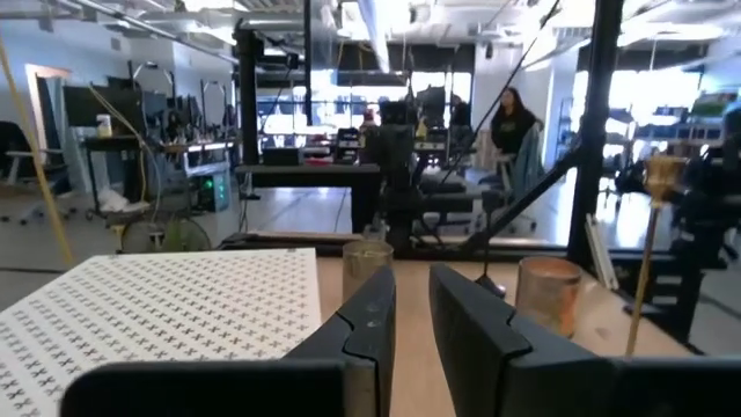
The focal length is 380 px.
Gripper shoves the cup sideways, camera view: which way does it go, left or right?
Right.
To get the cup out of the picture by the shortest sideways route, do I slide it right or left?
Right.
